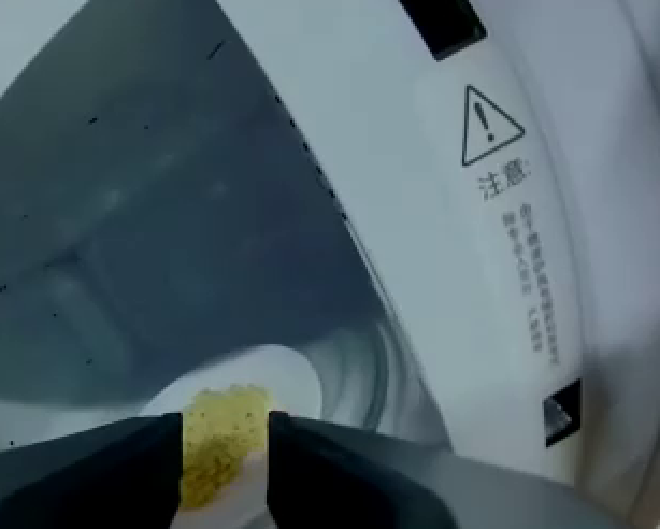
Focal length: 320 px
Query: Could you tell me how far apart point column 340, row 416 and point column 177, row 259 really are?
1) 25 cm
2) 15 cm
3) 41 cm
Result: 1
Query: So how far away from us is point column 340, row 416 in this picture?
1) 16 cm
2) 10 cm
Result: 1
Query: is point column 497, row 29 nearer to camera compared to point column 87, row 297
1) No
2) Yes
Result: 2
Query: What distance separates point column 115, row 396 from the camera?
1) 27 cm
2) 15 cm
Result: 1
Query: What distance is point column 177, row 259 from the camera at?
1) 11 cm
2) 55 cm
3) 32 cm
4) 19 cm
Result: 3
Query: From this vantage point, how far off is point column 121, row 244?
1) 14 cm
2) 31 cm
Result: 2
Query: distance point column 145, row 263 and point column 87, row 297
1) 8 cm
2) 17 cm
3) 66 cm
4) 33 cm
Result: 1
